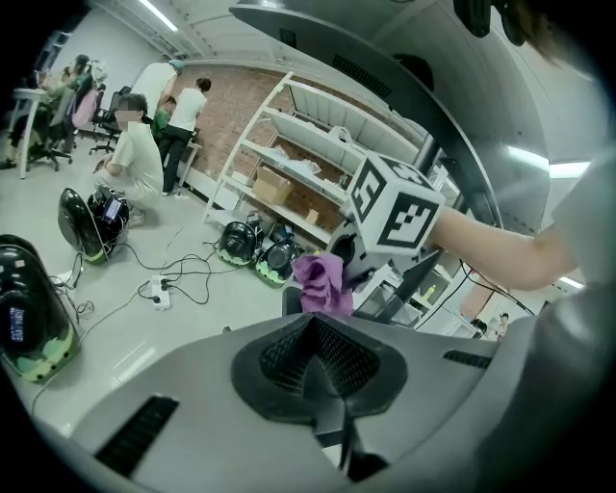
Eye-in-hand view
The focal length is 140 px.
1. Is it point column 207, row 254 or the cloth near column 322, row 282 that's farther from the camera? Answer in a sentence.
Point column 207, row 254, it's more distant.
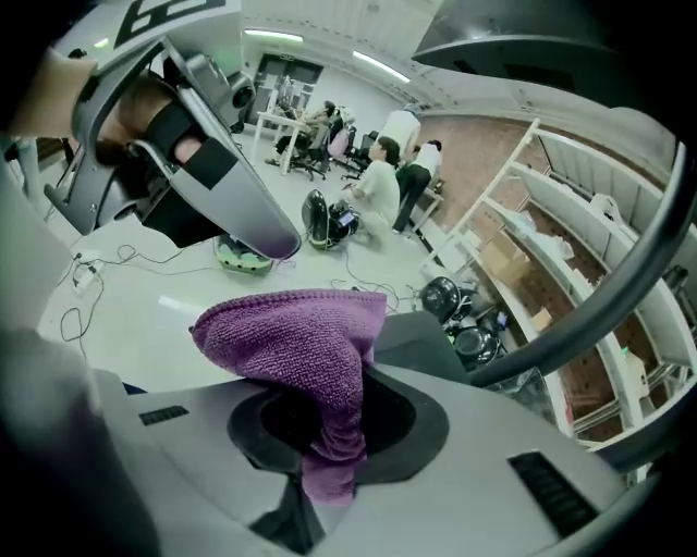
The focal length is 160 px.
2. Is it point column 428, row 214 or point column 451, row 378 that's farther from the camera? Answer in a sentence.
Point column 428, row 214, it's more distant.
